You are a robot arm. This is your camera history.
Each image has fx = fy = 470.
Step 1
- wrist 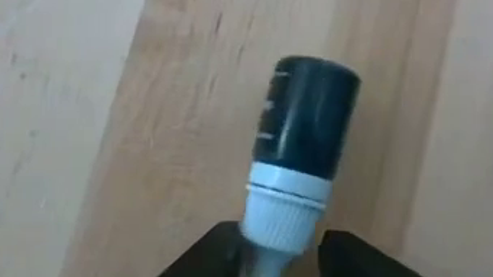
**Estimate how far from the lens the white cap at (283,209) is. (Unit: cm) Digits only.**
9.0

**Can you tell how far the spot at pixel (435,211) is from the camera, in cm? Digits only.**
11.2

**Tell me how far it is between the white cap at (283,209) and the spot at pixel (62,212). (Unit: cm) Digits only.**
4.9

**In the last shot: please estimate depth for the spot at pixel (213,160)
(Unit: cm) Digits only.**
10.6

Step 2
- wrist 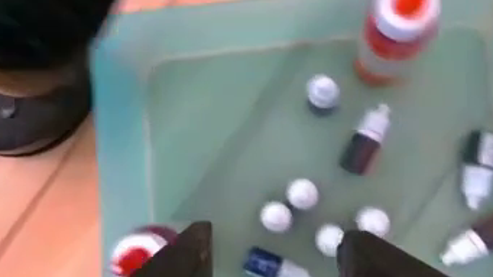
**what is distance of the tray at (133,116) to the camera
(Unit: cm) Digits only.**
33.8

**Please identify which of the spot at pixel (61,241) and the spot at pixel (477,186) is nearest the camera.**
spot at pixel (477,186)

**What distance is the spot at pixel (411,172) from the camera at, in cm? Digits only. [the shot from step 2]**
30.8

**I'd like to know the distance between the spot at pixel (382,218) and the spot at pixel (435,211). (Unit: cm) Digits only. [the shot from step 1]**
1.4

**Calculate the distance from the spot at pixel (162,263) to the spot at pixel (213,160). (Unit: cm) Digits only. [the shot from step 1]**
2.6

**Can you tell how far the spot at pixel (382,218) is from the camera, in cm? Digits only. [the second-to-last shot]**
11.1

